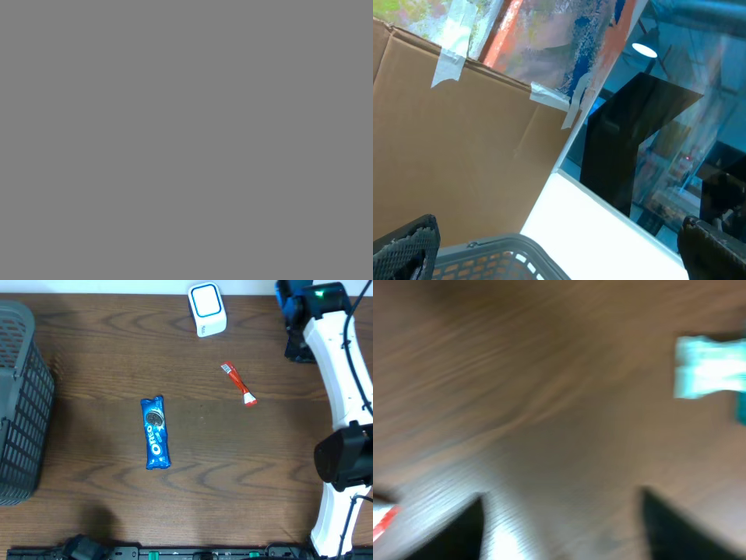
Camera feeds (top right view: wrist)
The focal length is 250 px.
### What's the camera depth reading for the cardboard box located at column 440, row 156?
53.7 centimetres.

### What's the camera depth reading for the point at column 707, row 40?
71.6 centimetres.

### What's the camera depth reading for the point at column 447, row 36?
44.0 centimetres.

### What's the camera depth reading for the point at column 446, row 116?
50.6 centimetres.

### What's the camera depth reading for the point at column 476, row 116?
55.8 centimetres.

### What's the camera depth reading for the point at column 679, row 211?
71.0 centimetres.

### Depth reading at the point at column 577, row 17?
64.9 centimetres.

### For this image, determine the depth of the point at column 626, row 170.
80.8 centimetres.

